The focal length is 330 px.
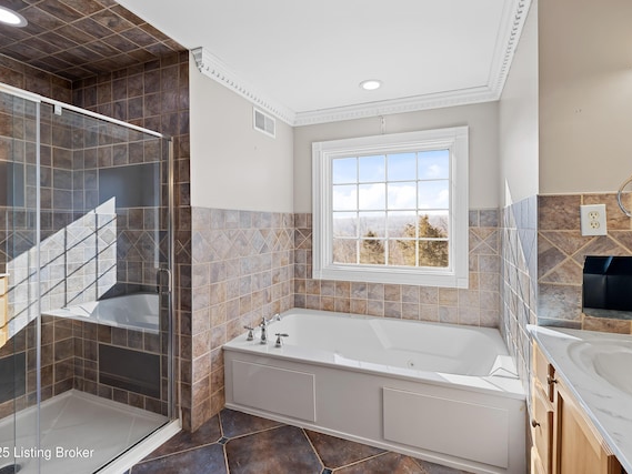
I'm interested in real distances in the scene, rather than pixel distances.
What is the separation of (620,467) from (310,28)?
212cm

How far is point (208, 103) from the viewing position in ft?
7.26

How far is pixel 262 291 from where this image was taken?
2788 mm

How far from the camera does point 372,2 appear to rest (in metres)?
1.61

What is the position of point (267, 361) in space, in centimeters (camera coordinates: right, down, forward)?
(-33, 84, 224)

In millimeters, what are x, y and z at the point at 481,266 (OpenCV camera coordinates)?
(1330, 241, 2622)

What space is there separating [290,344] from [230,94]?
1926 mm

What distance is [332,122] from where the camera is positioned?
3122mm

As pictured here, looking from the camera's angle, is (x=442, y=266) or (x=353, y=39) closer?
(x=353, y=39)

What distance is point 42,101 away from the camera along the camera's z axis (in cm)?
164

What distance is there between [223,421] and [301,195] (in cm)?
199

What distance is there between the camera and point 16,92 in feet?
4.95

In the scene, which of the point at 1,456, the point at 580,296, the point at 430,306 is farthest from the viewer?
the point at 430,306

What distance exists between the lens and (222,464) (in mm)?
1828

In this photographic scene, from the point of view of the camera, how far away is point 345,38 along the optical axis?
190 cm

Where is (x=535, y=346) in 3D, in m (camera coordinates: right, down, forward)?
(0.94, 0.47, 1.39)

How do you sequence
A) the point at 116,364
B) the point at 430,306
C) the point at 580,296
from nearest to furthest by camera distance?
1. the point at 580,296
2. the point at 116,364
3. the point at 430,306

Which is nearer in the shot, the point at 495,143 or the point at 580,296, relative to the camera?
the point at 580,296

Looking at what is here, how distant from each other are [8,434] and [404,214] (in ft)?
9.68

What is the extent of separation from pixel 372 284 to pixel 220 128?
1.79 metres

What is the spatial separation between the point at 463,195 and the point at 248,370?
213 cm

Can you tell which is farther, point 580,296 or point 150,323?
point 150,323

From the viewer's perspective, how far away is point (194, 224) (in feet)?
6.86
